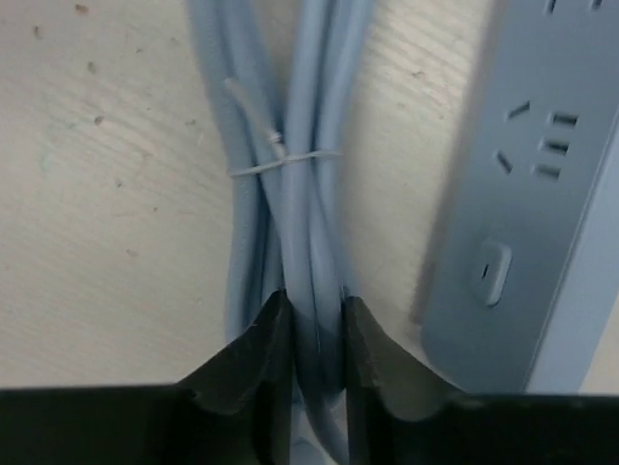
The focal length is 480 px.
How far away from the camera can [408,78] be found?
0.146 m

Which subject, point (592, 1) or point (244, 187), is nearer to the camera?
point (592, 1)

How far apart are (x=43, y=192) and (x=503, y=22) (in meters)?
0.153

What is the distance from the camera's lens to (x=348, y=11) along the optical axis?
13.3cm

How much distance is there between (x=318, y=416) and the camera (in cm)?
13.9

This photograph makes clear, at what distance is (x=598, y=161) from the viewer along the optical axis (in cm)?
10.3

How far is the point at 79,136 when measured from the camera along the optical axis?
0.508 feet

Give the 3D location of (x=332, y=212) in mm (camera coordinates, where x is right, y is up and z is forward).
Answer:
(7, 6, 140)

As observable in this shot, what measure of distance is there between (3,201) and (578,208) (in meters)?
0.172

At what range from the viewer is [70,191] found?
0.160m

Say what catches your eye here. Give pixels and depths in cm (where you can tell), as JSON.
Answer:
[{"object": "light-blue strip", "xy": [561, 133], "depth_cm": 11.2}, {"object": "light-blue coiled cable", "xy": [303, 133]}]

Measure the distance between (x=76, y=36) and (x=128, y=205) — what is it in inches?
2.08

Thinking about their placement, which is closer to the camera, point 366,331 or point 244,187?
point 366,331

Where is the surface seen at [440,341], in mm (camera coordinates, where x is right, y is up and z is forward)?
(41, -34, 148)

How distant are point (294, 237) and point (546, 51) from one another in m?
0.080

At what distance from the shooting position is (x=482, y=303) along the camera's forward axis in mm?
131

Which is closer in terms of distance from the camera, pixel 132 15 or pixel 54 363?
pixel 132 15

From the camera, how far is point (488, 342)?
129mm
